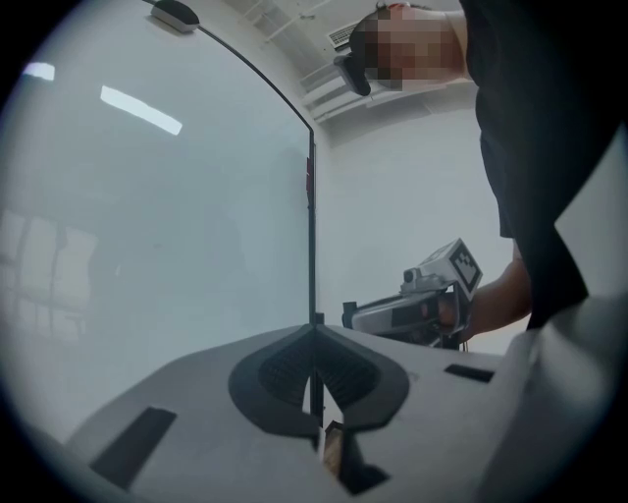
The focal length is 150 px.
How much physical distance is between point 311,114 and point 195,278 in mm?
1685

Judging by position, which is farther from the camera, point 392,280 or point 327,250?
point 327,250

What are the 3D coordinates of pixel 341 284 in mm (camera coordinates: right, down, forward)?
(199, 234, 1034)

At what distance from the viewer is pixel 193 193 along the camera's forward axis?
146 mm

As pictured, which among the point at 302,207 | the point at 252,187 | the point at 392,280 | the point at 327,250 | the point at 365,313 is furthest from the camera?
the point at 327,250

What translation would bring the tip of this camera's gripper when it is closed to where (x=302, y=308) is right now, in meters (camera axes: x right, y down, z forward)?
(-0.031, 0.061, 0.173)

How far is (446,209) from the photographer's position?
0.741 metres

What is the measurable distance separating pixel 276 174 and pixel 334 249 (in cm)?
85.1

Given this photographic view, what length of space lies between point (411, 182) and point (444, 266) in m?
1.057

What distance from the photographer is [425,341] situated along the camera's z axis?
15.2 centimetres

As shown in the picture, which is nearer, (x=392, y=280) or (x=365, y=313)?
(x=365, y=313)

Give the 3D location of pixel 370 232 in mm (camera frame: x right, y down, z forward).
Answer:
(398, -138, 1004)

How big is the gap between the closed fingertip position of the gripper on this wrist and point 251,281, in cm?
13.7

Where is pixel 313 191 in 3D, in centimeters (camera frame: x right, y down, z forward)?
(-0.2, -15.9, 37.0)

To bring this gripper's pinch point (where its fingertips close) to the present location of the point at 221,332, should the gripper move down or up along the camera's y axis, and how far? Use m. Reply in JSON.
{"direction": "down", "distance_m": 0.047}

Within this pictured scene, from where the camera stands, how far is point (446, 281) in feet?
0.484

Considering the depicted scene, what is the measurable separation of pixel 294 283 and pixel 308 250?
84mm

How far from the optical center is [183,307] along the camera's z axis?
4.86 inches

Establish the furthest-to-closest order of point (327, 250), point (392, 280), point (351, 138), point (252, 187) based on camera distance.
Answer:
point (351, 138), point (327, 250), point (392, 280), point (252, 187)

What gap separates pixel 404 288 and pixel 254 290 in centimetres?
23.2

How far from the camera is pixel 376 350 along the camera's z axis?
0.222 ft

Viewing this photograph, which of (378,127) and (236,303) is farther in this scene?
(378,127)

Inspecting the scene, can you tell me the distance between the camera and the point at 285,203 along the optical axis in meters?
0.287

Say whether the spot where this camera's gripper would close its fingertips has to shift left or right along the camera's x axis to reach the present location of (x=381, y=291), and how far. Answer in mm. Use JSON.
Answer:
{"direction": "right", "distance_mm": 422}

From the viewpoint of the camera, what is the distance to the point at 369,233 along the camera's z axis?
1.007m

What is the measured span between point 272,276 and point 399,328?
19.5cm

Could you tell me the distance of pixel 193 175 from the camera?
0.477 ft
